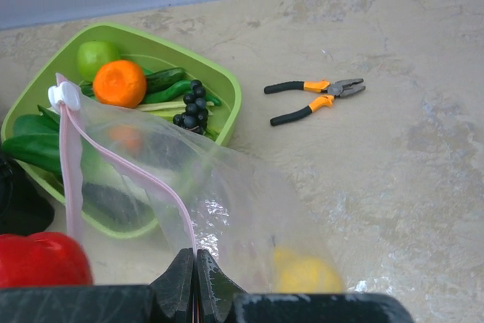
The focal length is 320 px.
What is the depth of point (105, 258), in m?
0.47
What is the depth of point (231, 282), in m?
0.10
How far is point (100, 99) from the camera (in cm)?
49.0
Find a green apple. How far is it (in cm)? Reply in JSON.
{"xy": [98, 52], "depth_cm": 52.4}
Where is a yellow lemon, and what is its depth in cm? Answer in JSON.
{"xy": [308, 275], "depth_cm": 33.3}
